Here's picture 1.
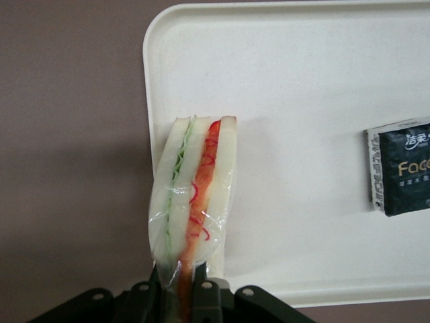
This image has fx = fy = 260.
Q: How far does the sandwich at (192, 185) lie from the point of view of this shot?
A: 14 centimeters.
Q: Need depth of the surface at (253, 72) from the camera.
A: 21 centimeters.
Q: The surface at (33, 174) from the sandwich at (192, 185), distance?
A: 17 centimeters.
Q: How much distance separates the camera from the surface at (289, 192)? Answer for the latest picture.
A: 24 centimeters.
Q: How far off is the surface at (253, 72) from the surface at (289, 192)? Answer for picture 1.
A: 11 centimeters.
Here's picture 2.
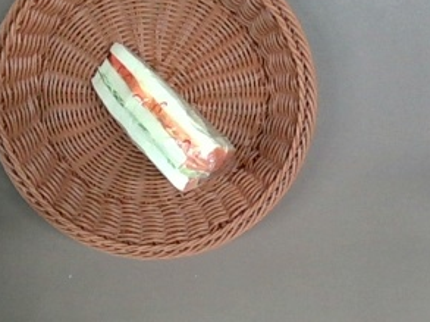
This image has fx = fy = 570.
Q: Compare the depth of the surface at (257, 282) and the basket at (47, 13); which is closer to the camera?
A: The basket at (47, 13).
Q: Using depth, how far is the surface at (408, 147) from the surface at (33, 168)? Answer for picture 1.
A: 31 centimeters.
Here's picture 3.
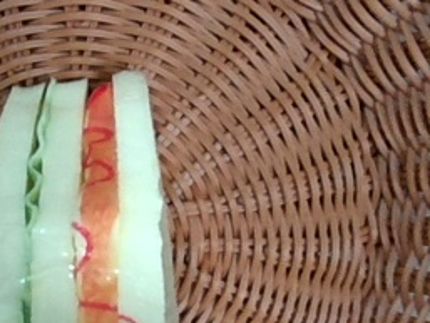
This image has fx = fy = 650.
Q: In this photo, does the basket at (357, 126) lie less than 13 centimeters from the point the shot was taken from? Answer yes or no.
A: No.
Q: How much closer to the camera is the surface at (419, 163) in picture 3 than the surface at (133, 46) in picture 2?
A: 29 centimeters.
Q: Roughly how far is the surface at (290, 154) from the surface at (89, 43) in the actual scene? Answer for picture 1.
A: 19 centimeters.
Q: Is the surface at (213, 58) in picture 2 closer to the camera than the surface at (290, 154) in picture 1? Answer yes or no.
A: No.
